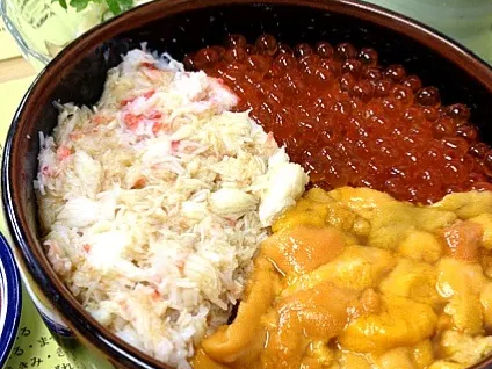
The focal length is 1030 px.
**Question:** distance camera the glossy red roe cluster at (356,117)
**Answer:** Close to 31.5cm.

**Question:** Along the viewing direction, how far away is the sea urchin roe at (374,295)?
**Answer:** 26.5cm, roughly.

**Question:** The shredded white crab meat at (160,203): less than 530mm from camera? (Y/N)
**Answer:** Y

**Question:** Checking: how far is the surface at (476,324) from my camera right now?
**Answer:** Close to 26.8cm.

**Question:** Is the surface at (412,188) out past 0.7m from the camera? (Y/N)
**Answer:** N

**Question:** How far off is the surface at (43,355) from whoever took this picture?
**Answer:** The depth is 28.7cm.

